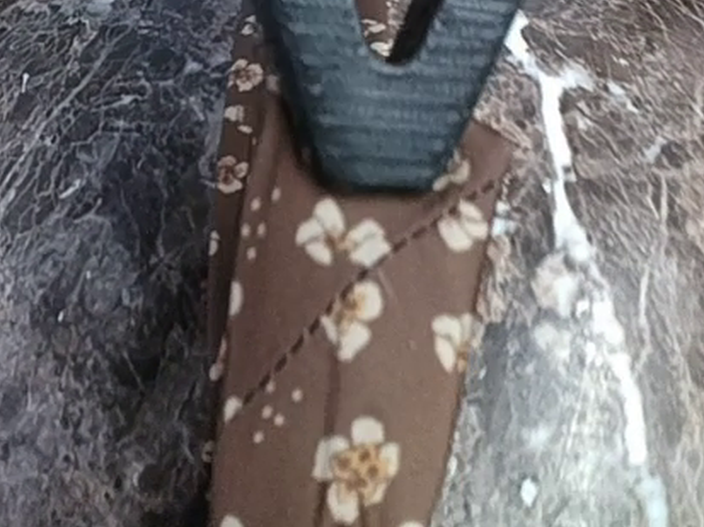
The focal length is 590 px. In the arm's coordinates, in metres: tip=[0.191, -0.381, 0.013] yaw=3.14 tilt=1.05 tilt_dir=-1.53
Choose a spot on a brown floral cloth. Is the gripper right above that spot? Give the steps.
Brown floral cloth: at (343, 297)
Where the gripper would land: (296, 491)
Error right in the picture ≈ 0.009 m
Error up in the picture ≈ 0.016 m
Picture right, in the arm's axes = (cos(yaw), sin(yaw)) = (cos(3.14), sin(3.14)) = (-1.000, 0.002)
Picture up, in the arm's axes = (-sin(yaw), cos(yaw)) = (-0.002, -1.000)
Move = error right × picture right + error up × picture up = 0.009 × (-1.000, 0.002) + 0.016 × (-0.002, -1.000) = (-0.009, -0.016) m
Goal = tip + move = (0.191, -0.381) + (-0.009, -0.016) = (0.182, -0.397) m
Length of the move = √((-0.009)² + (-0.016)²) = 0.018 m
Lined up (within 0.02 m)? 0.018 < 0.02, so yes
